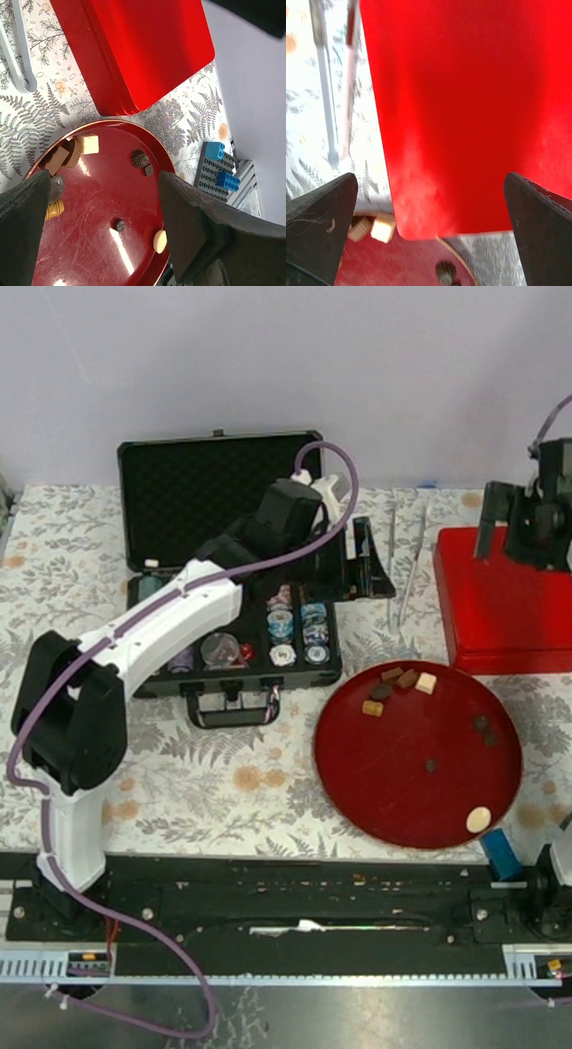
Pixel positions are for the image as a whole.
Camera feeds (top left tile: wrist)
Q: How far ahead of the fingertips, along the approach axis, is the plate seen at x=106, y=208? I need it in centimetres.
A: Still 9.3 cm.
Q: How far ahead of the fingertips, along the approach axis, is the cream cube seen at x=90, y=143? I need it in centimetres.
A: Still 13.9 cm.
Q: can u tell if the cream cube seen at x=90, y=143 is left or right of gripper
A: Left, as far as I can tell.
